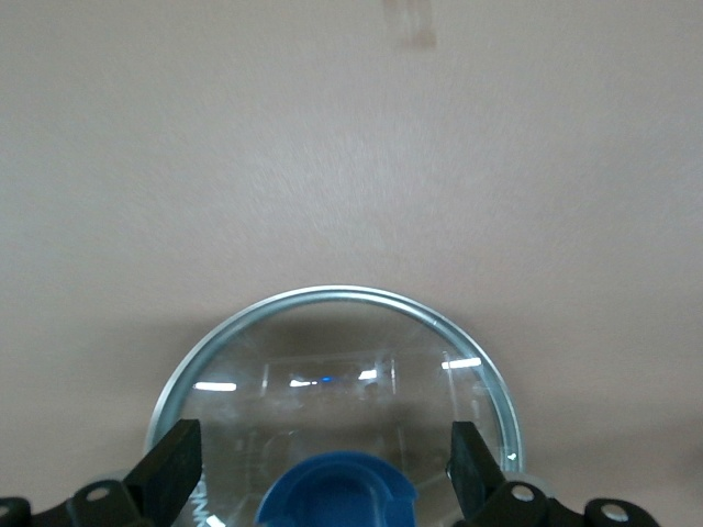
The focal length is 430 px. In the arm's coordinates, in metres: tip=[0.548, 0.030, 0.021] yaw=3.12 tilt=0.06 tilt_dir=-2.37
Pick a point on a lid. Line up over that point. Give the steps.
Lid: at (333, 368)
Spot straight below the gripper: (328, 429)
Gap right in the picture ≈ 0.003 m
Gap up in the picture ≈ 0.015 m
Picture right, in the arm's axes = (cos(yaw), sin(yaw)) = (cos(3.12), sin(3.12)) = (-1.000, 0.022)
Picture up, in the arm's axes = (-sin(yaw), cos(yaw)) = (-0.022, -1.000)
Move = gap right · picture right + gap up · picture up = 0.003 · (-1.000, 0.022) + 0.015 · (-0.022, -1.000) = (-0.003, -0.015) m
Goal = tip + move = (0.548, 0.030) + (-0.003, -0.015) = (0.545, 0.015) m
Length of the move = √((-0.003)² + (-0.015)²) = 0.015 m
Lined up before the move (within 0.02 m)? 0.015 < 0.02, so yes
